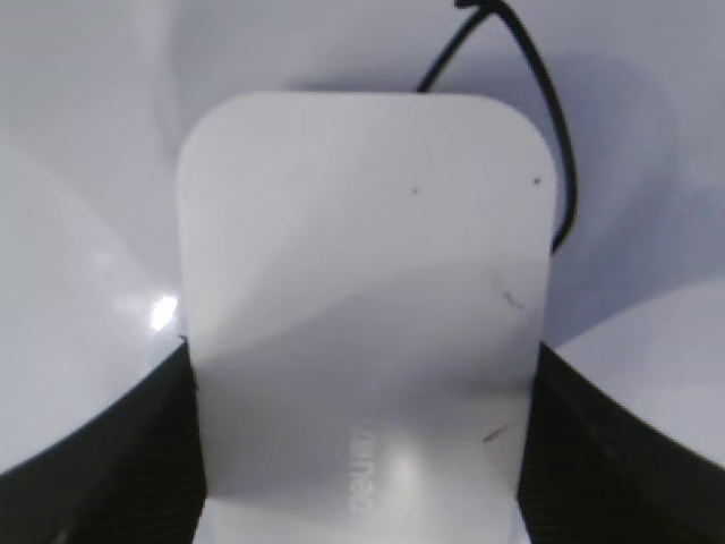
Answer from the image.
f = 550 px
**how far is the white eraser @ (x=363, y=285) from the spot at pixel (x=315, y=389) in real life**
21 mm

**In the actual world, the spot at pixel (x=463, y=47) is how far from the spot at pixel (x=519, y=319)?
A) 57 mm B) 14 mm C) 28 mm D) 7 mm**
A

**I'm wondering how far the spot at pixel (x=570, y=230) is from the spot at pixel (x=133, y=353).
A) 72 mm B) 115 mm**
B

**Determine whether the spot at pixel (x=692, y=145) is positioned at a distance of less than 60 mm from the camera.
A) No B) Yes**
A

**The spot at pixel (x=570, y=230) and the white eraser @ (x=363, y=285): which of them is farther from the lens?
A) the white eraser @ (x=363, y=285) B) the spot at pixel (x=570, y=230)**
B

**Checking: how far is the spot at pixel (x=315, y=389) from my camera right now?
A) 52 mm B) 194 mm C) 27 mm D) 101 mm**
D

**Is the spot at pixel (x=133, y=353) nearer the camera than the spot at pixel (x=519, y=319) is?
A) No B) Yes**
A

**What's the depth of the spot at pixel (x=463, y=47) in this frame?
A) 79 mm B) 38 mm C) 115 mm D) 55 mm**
C

